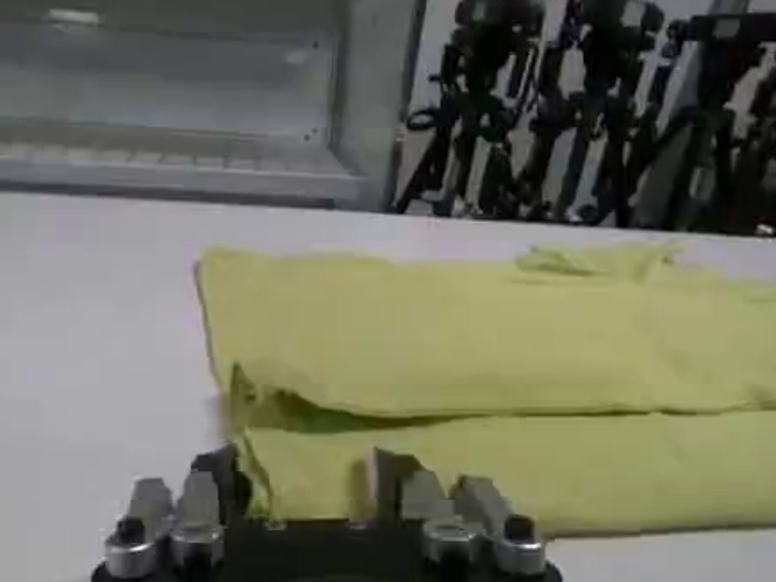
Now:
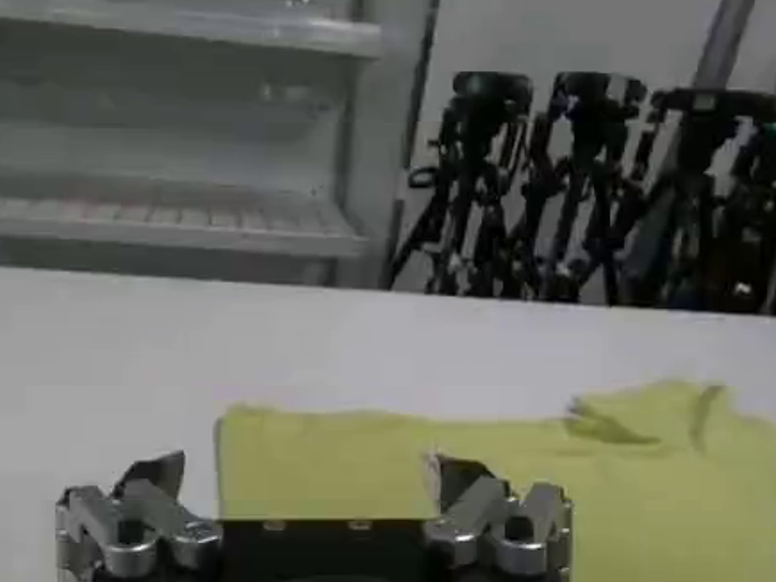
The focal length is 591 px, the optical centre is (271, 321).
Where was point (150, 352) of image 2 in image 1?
[112, 269]
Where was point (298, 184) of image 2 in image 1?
[290, 130]
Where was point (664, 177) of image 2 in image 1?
[679, 115]
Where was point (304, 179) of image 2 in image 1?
[295, 124]
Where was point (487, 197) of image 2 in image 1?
[495, 131]
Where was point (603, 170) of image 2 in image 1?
[617, 105]
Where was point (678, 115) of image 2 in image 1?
[696, 46]
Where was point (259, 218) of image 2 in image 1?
[248, 162]
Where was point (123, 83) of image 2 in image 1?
[99, 19]
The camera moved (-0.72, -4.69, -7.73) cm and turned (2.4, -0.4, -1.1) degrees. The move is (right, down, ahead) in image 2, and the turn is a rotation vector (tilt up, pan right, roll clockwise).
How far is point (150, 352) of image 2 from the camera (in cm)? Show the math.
In image 1: (112, 269)
Lens distortion: small
Corrected for the turn = (112, 269) rotated by (-2.4, 0.4, 1.1) degrees = (118, 291)
Shift in y = 291 - 352 = -61 px
Pixels from centre = 291 - 321 = -30 px
Depth = (focal length × move down - pixels from centre × move ahead) / shift = (591 × (-4.69) - (-30) × (-7.73)) / (-61) = (-2771.79 - 231.9) / (-61) = -3003.69 / (-61) = 49.2 cm
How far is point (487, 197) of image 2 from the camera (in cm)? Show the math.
In image 1: (495, 131)
Lens distortion: small
Corrected for the turn = (495, 131) rotated by (-2.4, 0.4, 1.1) degrees = (500, 162)
Shift in y = 162 - 197 = -35 px
Pixels from centre = 162 - 321 = -159 px
Depth = (focal length × move down - pixels from centre × move ahead) / shift = (591 × (-4.69) - (-159) × (-7.73)) / (-35) = (-2771.79 - 1229.07) / (-35) = -4000.86 / (-35) = 114.3 cm
